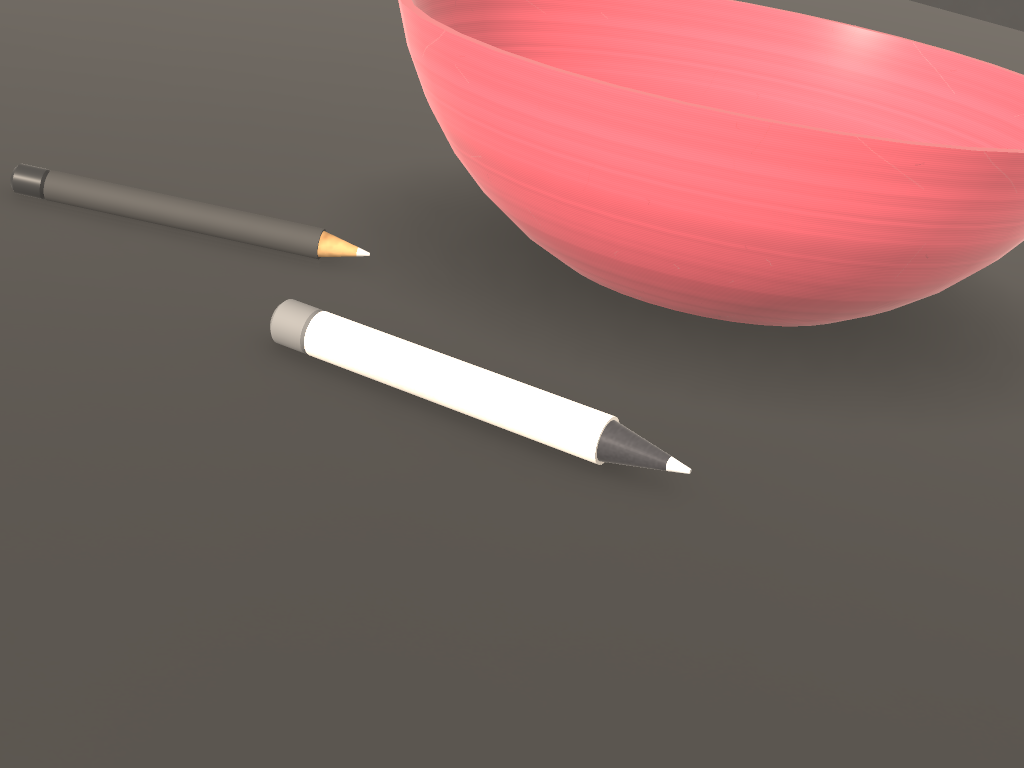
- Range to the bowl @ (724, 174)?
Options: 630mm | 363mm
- 363mm
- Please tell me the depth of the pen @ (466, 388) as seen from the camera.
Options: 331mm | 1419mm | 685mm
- 331mm
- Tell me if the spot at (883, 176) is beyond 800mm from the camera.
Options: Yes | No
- No
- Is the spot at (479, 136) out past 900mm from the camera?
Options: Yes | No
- No
